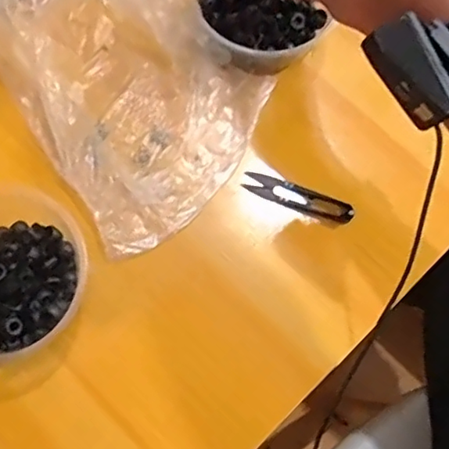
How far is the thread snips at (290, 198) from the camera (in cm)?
51.9
